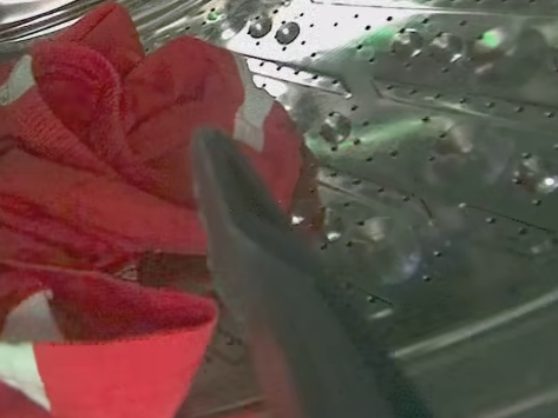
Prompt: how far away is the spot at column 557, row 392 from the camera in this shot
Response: 15 cm

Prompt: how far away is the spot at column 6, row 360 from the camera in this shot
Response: 14 cm

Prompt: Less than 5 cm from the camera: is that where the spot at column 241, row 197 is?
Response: no

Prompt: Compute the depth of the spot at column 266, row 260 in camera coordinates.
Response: 8 cm

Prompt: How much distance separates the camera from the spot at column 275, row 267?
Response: 8 cm

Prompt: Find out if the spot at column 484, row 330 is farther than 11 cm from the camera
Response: yes

